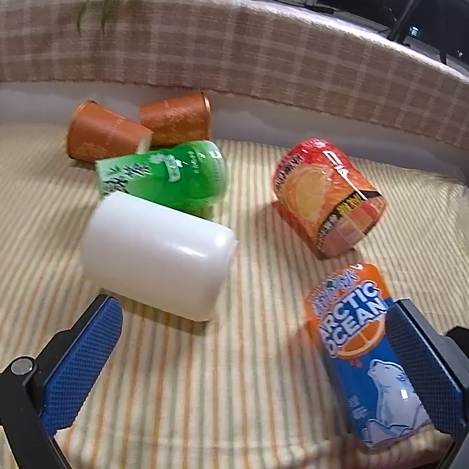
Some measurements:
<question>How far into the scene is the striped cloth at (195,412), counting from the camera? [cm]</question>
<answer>17.5 centimeters</answer>
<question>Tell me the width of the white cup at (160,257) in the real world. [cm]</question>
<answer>6.7 centimeters</answer>
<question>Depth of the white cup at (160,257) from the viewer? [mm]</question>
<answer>193 millimeters</answer>
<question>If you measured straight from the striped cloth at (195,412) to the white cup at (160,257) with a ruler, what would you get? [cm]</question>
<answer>10.5 centimeters</answer>
